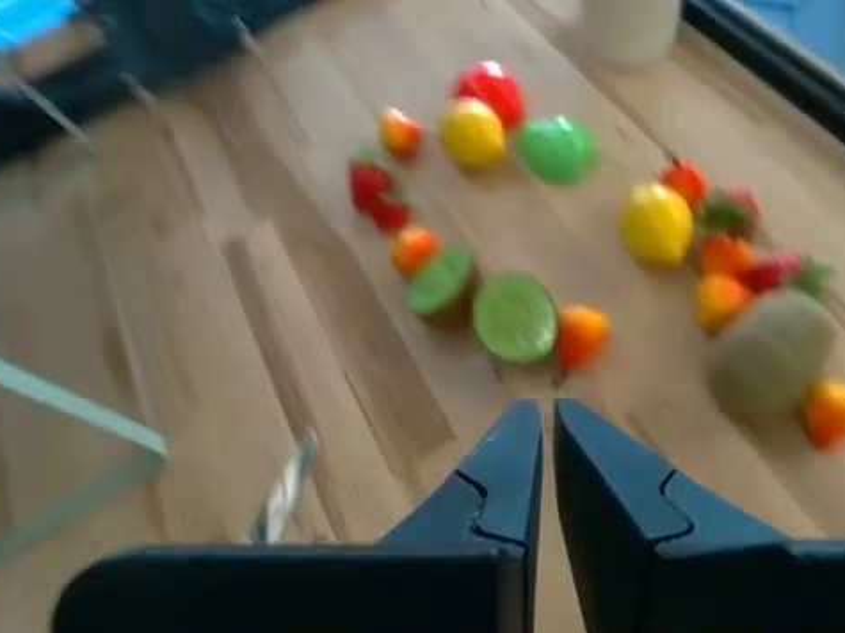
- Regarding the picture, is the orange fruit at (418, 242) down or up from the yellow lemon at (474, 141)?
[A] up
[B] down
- [B]
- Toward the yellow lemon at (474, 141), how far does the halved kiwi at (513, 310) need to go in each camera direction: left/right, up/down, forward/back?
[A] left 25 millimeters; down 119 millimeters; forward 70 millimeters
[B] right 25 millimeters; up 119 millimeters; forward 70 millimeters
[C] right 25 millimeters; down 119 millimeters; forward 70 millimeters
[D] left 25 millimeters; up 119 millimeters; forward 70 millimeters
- [D]
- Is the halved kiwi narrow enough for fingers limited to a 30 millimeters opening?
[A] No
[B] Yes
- [A]
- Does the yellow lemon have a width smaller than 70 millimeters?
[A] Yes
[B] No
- [A]
